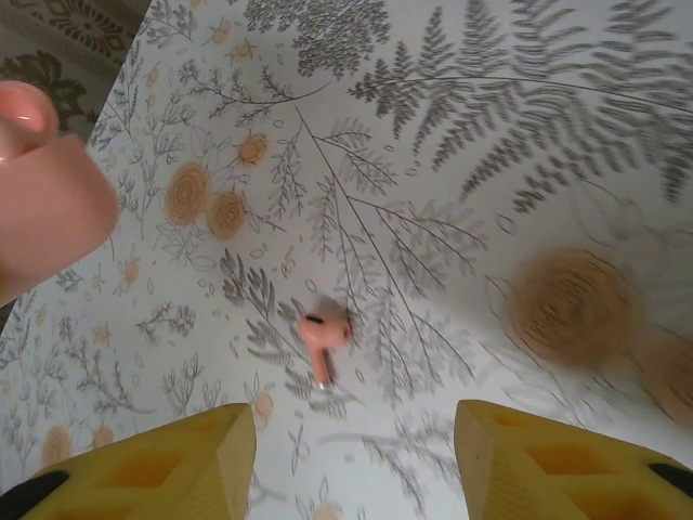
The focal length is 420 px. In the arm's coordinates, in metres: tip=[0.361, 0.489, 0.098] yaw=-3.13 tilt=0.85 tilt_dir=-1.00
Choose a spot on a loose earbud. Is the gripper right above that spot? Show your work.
Loose earbud: pixel (323, 338)
Spot straight below the gripper: (458, 398)
Error right in the picture: about -0.054 m
Error up in the picture: about 0.024 m
Picture right, in the arm's axes = (cos(yaw), sin(yaw)) = (cos(-3.13), sin(-3.13)) = (-1.000, -0.012)
Picture up, in the arm's axes = (-sin(yaw), cos(yaw)) = (0.012, -1.000)
Move = error right * picture right + error up * picture up = -0.054 * (-1.000, -0.012) + 0.024 * (0.012, -1.000) = (0.054, -0.023) m
Target = tip + move = (0.361, 0.489) + (0.054, -0.023) = (0.415, 0.466) m
Distance to move = sqrt(0.054^2 + (-0.023)^2) = 0.059 m
Lined up (within 0.02 m)? 0.059 >= 0.02, so no
